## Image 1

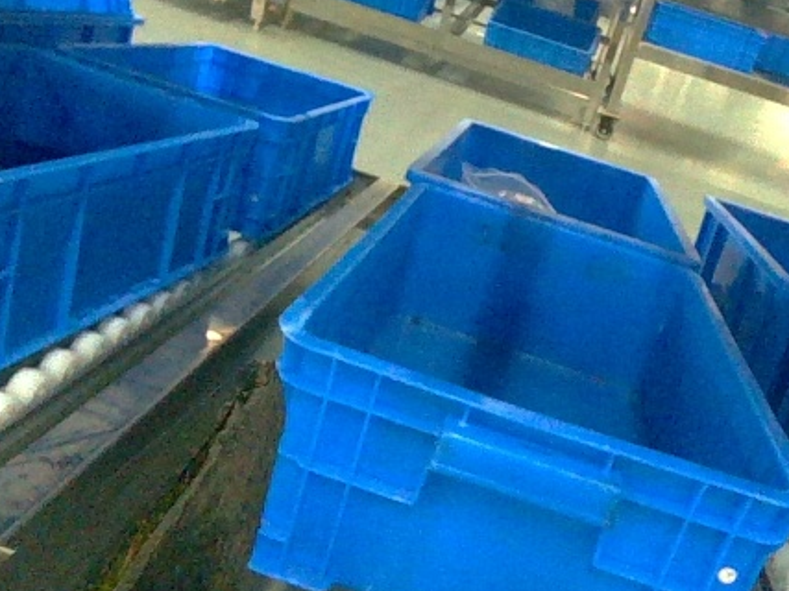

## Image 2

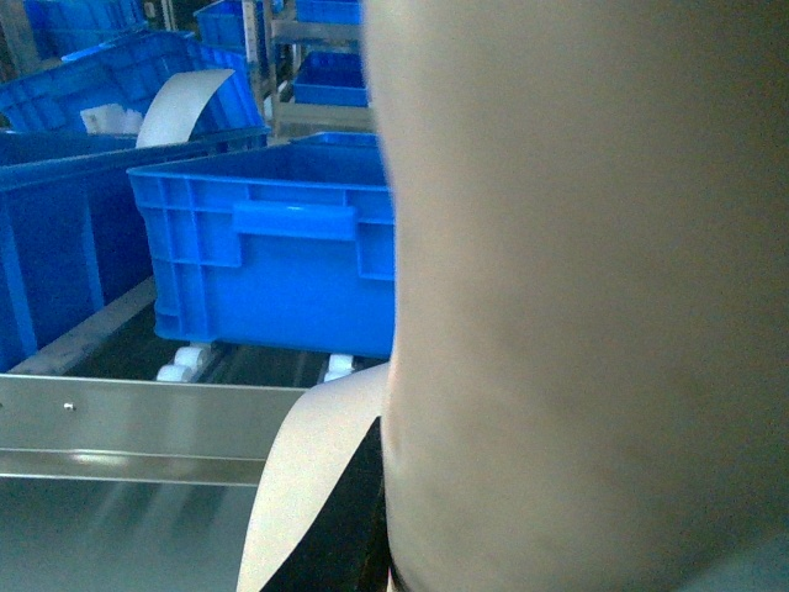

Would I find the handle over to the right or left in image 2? left
